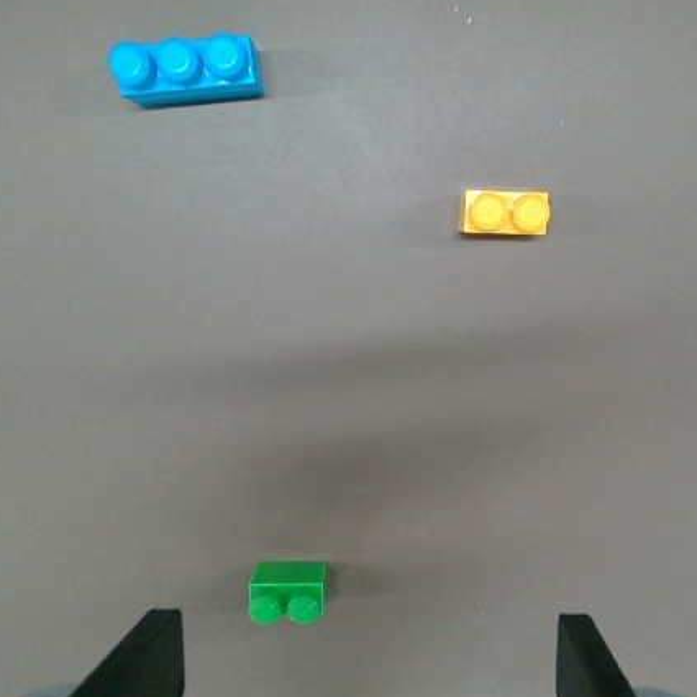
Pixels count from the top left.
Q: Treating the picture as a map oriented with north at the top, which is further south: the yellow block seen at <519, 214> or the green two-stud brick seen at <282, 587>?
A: The green two-stud brick.
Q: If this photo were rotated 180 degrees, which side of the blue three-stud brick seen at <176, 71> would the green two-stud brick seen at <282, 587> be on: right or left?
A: Left.
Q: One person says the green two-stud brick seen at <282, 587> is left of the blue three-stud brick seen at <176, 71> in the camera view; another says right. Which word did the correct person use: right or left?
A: Right.
